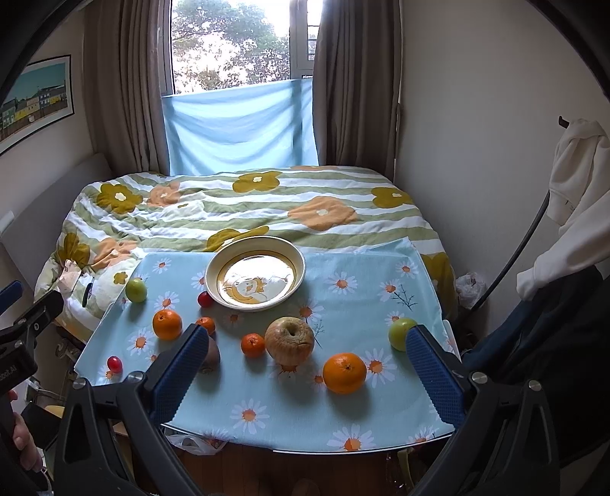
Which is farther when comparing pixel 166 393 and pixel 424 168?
pixel 424 168

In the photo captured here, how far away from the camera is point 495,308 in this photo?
66.1cm

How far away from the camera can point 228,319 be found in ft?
1.305

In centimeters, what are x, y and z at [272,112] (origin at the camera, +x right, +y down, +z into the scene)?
(-23.4, -102.8, 138.5)

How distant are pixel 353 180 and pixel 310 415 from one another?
47.72 inches

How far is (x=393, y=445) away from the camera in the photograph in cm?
22.5

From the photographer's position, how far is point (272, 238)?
1.685 ft

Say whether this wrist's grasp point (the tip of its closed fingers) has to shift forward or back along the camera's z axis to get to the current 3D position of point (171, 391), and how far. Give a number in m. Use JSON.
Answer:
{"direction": "back", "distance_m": 0.058}

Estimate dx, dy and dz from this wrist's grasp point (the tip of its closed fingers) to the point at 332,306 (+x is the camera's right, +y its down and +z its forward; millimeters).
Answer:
(48, 48, 289)

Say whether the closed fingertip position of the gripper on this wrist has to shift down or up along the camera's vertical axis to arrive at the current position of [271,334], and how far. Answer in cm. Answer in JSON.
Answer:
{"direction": "down", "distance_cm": 6.6}

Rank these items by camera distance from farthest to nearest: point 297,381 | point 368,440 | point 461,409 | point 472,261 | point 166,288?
1. point 472,261
2. point 166,288
3. point 297,381
4. point 368,440
5. point 461,409

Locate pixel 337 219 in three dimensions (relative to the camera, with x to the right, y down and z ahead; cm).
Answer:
(12.9, -16.6, 94.2)

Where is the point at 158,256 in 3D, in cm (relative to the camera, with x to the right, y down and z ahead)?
(-38.5, -0.9, 52.8)

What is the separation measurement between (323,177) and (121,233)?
1.137 meters

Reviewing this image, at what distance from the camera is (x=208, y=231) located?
3.029ft

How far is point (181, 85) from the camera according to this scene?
1.150m

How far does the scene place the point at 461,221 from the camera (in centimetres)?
86.2

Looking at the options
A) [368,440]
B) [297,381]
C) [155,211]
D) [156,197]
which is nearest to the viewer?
[368,440]

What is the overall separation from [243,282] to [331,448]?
0.341 m

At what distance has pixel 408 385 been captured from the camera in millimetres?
296

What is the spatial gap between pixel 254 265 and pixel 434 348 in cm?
43.8

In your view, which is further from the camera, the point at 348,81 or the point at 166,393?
the point at 348,81

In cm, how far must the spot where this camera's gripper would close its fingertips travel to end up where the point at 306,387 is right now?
23.2

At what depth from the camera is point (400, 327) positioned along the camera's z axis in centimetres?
33.0

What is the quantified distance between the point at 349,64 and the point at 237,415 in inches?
65.00

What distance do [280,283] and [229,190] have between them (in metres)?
0.901

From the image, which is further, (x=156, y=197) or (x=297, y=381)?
(x=156, y=197)
